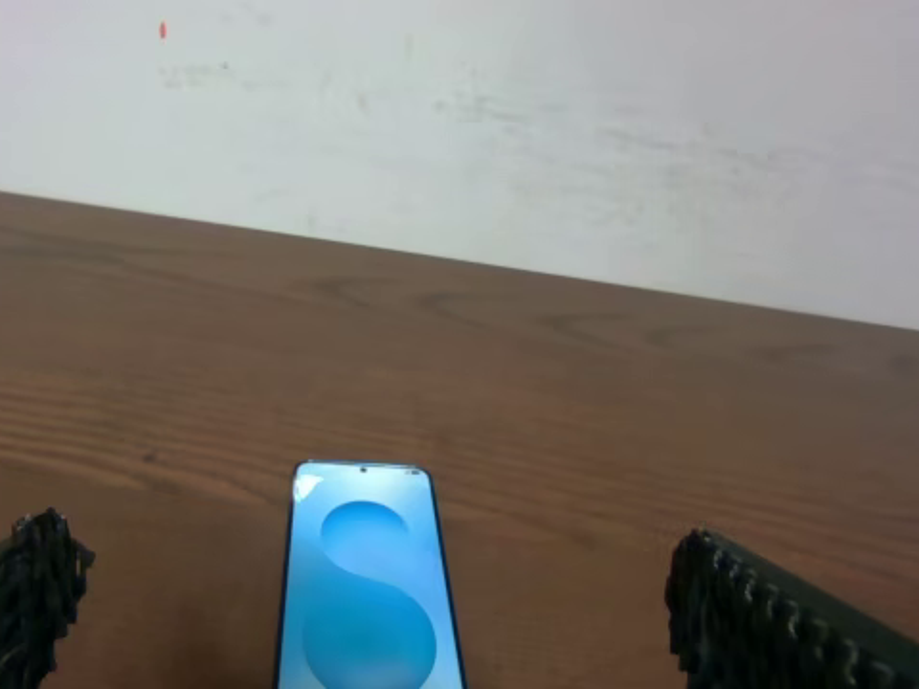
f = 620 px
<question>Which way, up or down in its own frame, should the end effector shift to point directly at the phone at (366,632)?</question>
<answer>Down.</answer>
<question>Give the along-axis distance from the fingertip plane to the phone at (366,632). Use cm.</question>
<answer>Approximately 10.8 cm.</answer>
